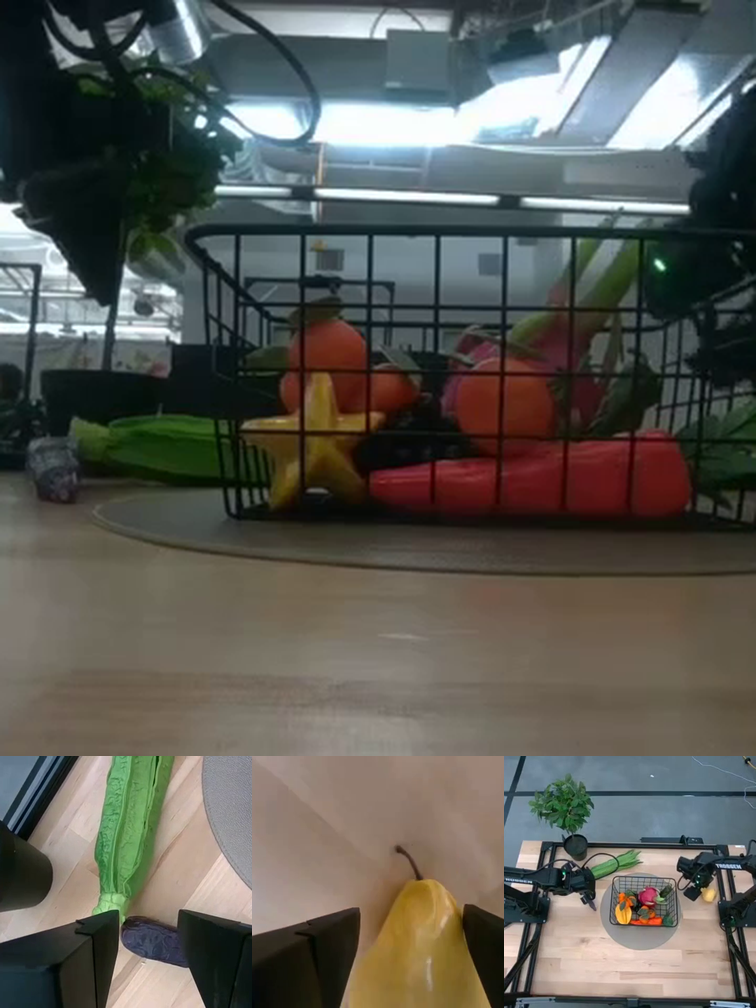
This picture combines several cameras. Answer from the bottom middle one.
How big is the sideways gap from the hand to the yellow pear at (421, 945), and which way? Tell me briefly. Best guess: 0.5 cm right.
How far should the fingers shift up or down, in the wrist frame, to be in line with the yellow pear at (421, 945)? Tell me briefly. 0.7 cm down in the tool frame.
